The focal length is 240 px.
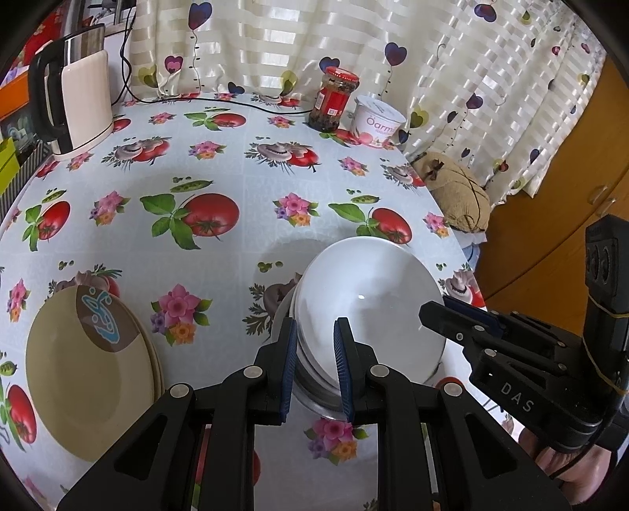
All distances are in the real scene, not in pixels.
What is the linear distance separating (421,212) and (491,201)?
0.633m

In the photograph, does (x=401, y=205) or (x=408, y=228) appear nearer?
(x=408, y=228)

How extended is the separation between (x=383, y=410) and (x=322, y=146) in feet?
1.405

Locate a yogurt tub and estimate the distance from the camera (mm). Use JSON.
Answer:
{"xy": [377, 122], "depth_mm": 409}

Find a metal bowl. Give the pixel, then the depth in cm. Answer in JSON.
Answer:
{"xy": [315, 397], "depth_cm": 14.7}

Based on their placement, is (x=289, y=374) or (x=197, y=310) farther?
(x=197, y=310)

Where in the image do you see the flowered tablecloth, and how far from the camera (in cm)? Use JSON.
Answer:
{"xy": [220, 165], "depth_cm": 30.1}

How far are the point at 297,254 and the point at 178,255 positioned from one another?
12.6 cm

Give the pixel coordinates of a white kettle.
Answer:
(79,106)

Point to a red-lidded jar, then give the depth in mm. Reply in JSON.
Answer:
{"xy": [334, 98], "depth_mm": 374}

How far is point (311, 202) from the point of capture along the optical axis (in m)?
0.310

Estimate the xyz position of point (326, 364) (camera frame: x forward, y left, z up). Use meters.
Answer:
(0.129, -0.008, -0.057)

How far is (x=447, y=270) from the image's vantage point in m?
0.324

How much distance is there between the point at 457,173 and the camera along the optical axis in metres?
0.597

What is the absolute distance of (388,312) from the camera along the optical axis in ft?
0.601

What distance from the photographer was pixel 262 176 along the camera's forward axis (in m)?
0.312

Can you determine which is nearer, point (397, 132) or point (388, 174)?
point (388, 174)

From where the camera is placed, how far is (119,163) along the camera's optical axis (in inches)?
9.95

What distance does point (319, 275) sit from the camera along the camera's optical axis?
0.159m

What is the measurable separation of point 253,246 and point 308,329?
5.48 inches

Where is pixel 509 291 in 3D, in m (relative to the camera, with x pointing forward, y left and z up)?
(0.752, -0.813, -0.115)

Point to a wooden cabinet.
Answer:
[558,189]

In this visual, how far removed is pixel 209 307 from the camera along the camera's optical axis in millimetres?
202
